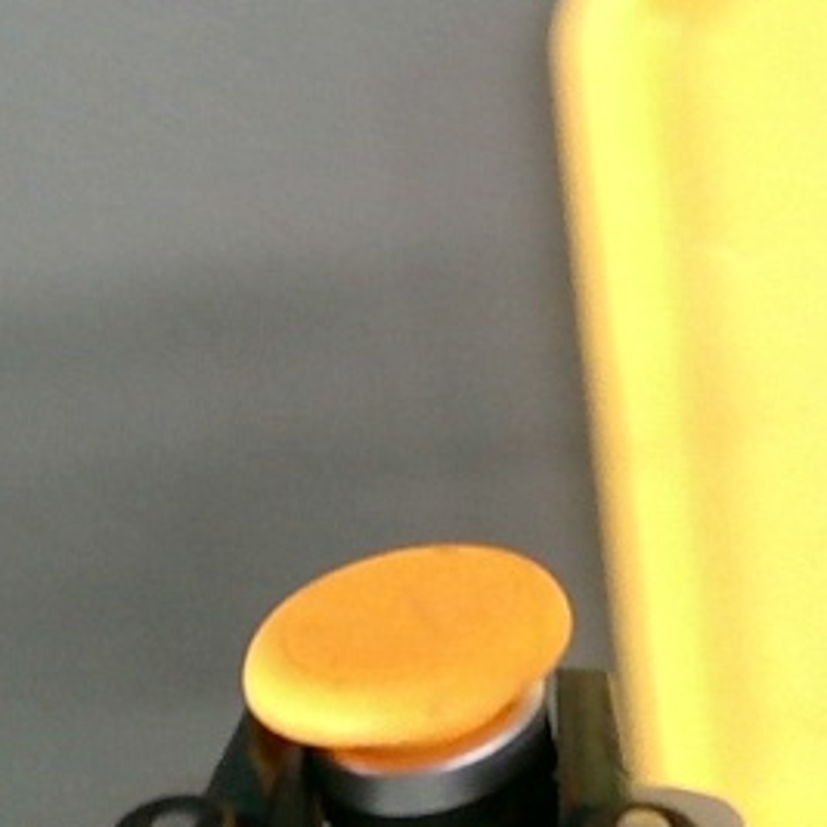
the yellow-capped switch depth from viewpoint (cm) = 14
required jaw opening for the yellow-capped switch (cm) = 4
